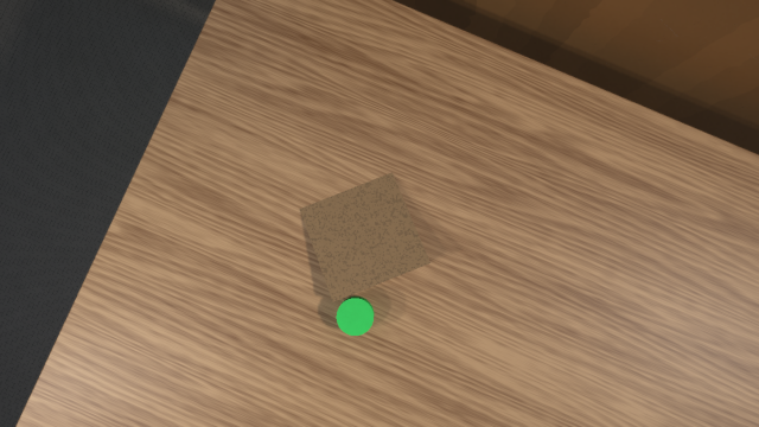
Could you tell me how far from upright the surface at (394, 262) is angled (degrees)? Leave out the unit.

78

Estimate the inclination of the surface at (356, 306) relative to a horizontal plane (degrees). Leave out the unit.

1

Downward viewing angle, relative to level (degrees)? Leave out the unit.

86

